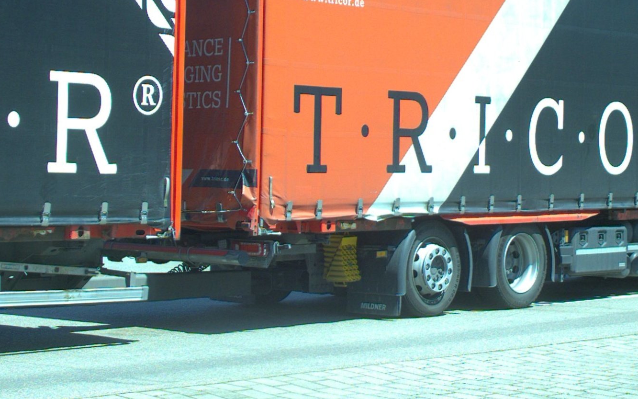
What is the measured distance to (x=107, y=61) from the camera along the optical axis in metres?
12.1

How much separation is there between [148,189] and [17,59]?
58.2 inches

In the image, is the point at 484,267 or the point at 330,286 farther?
the point at 484,267

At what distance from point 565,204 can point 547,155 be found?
610mm

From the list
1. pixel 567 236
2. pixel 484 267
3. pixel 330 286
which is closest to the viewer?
pixel 330 286

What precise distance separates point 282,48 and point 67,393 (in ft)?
14.2

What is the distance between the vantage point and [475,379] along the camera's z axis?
1021 cm

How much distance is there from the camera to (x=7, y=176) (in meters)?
11.4

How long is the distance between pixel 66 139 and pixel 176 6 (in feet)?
6.87

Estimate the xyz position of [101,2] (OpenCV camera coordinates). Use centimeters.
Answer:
(-158, -142, 1188)

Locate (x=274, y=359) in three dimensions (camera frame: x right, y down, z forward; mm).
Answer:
(-317, 1148, 11819)

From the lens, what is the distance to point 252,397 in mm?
9177

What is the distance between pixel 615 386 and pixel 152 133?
4151 mm

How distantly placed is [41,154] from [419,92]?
165 inches

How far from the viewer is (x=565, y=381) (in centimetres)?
1022

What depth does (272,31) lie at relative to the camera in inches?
521

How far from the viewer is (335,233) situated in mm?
14062

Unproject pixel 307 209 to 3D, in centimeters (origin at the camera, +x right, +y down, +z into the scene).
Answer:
(-10, 8, 1358)

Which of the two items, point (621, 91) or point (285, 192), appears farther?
point (621, 91)

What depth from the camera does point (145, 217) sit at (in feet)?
40.2

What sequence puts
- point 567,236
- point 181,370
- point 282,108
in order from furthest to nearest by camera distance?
1. point 567,236
2. point 282,108
3. point 181,370

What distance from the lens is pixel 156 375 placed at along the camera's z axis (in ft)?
35.4

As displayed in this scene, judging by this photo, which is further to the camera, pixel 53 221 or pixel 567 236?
pixel 567 236
